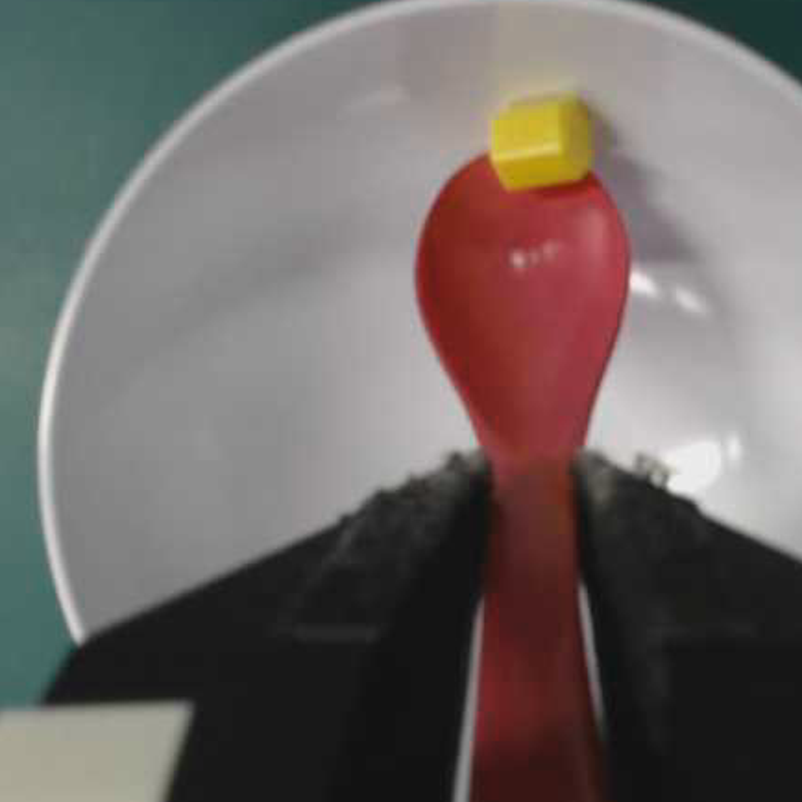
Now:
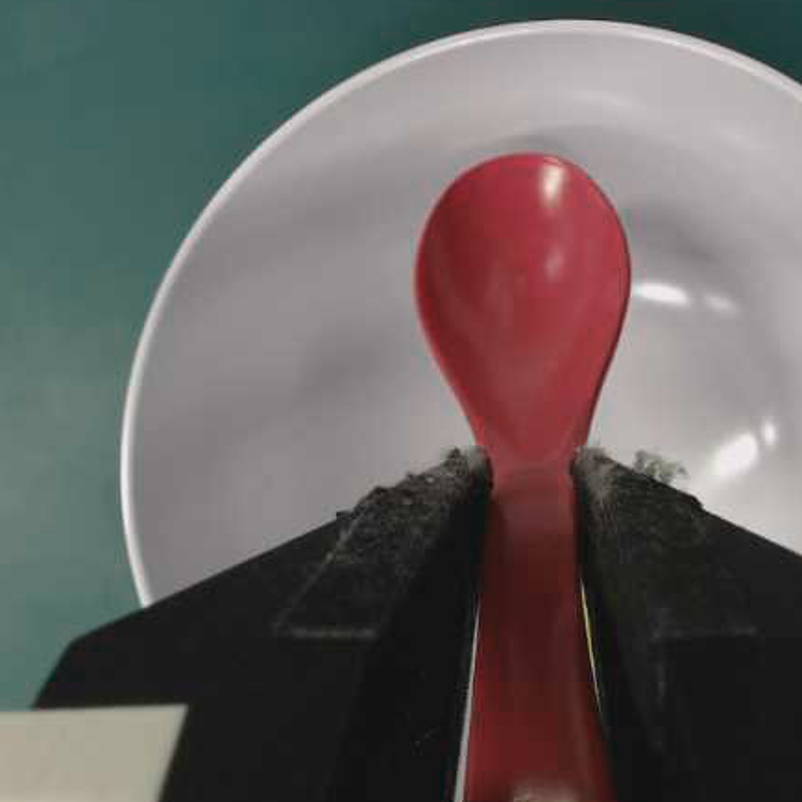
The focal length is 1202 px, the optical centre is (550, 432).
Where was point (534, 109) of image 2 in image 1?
[506, 83]
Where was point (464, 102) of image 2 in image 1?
[427, 73]
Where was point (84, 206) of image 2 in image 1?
[4, 127]
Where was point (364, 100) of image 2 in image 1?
[314, 70]
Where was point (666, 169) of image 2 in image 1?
[647, 155]
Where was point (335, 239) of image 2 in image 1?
[280, 214]
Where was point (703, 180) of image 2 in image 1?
[687, 171]
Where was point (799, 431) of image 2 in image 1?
[769, 445]
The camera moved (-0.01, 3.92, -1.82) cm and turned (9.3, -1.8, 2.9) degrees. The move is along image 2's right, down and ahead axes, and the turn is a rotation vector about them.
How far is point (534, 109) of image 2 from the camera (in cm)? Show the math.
In image 1: (506, 83)
Lens distortion: small
With the camera's turn undone = (506, 83) rotated by (-9.3, 1.8, -2.9) degrees = (532, 288)
Shift in y = 288 - 109 = 179 px
Pixels from centre = 288 - 432 = -144 px
Depth = (focal length × move down - pixels from centre × move ahead) / shift = (1202 × 3.92 - (-144) × (-1.82)) / 179 = (4711.84 - 262.08) / 179 = 4449.76 / 179 = 24.9 cm
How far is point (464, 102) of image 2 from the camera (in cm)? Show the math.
In image 1: (427, 73)
Lens distortion: small
With the camera's turn undone = (427, 73) rotated by (-9.3, 1.8, -2.9) degrees = (456, 283)
Shift in y = 283 - 102 = 181 px
Pixels from centre = 283 - 432 = -149 px
Depth = (focal length × move down - pixels from centre × move ahead) / shift = (1202 × 3.92 - (-149) × (-1.82)) / 181 = (4711.84 - 271.18) / 181 = 4440.66 / 181 = 24.5 cm
